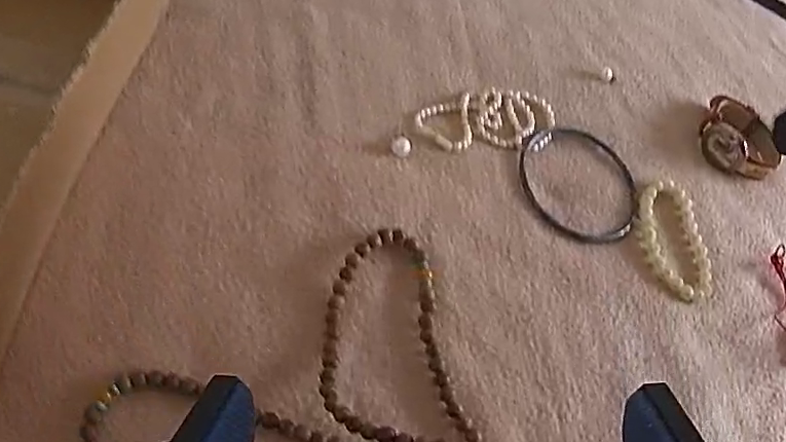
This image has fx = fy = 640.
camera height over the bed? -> roughly 23.5 cm
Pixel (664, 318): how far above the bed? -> roughly 0.0 cm
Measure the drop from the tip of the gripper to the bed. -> roughly 11.1 cm
